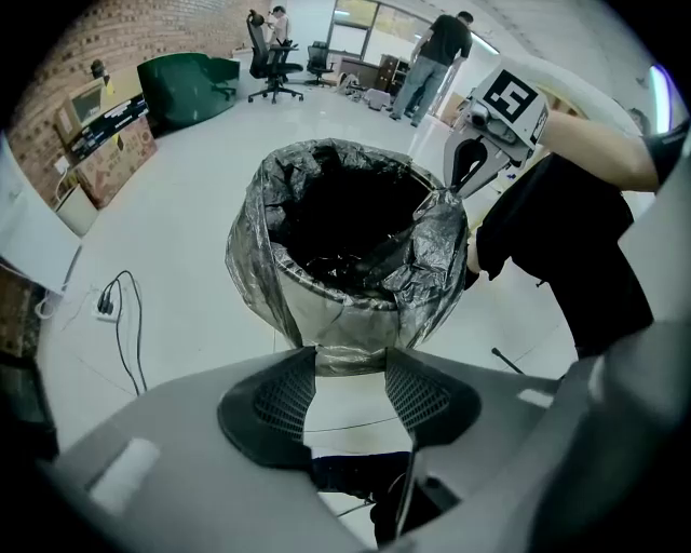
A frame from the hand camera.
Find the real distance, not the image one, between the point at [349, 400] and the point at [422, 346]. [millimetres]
approximately 239 mm

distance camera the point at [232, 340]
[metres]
approximately 0.315 m

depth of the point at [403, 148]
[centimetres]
approximately 108.9 cm

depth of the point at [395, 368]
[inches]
approximately 3.1 in

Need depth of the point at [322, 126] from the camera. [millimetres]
approximately 999 mm

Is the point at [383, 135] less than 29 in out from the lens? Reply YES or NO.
NO

